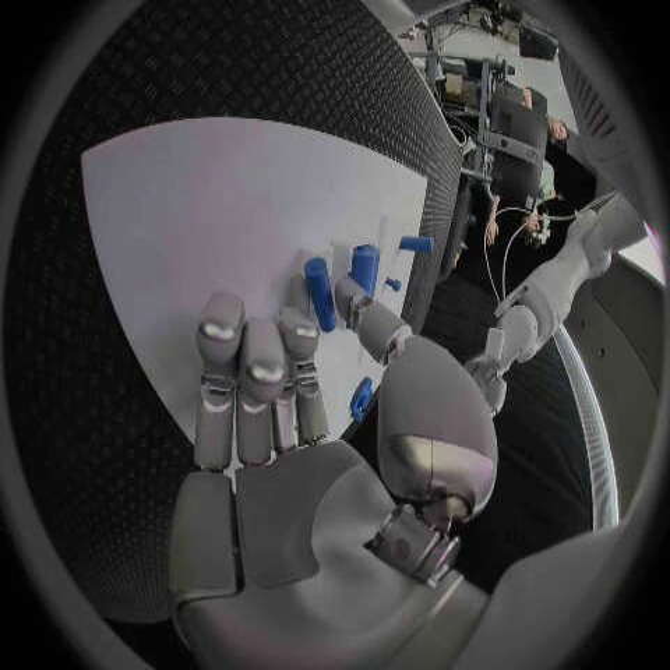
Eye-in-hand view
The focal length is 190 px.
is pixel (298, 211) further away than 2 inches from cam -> Yes
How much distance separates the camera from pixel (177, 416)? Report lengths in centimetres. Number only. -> 9.0
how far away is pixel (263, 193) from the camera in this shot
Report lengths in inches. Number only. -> 3.5
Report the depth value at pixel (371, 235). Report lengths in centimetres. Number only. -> 18.3
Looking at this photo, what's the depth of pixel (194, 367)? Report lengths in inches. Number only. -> 3.6
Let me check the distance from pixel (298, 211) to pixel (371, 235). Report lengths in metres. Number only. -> 0.100
